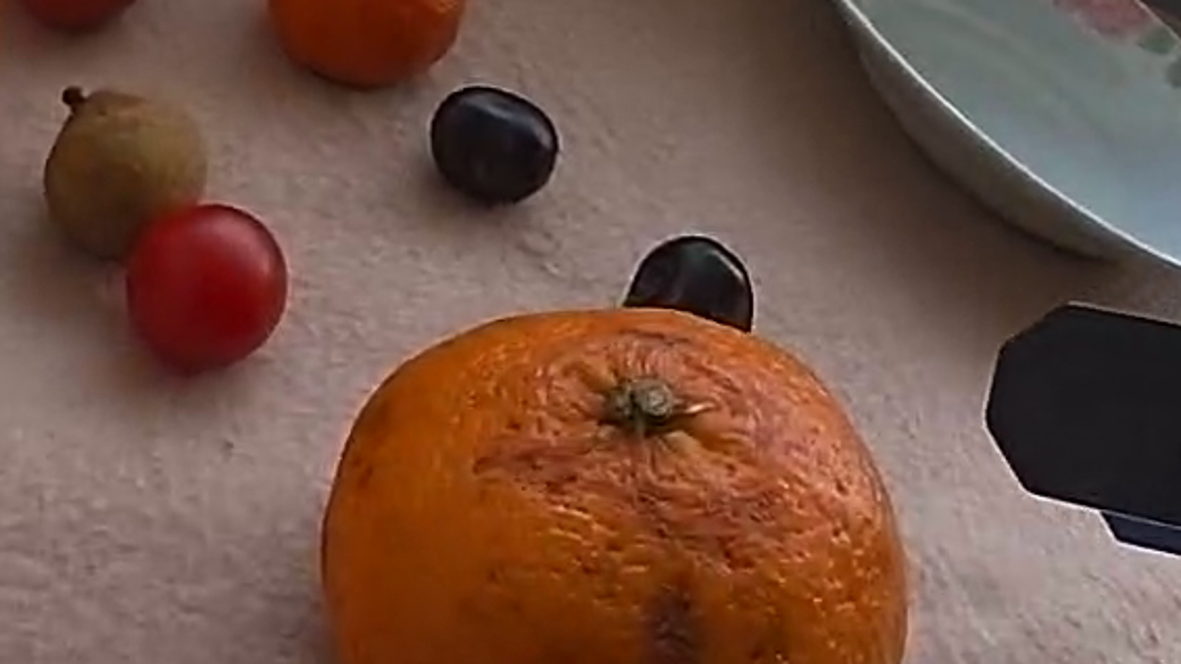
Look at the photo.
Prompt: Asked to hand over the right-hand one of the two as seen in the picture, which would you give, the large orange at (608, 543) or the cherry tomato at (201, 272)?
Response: the large orange

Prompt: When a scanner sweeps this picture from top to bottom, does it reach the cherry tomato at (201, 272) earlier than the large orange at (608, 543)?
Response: yes

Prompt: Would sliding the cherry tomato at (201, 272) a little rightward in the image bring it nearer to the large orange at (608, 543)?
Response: yes

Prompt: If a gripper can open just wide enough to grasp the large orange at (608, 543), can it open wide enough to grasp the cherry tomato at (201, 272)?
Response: yes

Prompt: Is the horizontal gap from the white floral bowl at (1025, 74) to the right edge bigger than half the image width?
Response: no

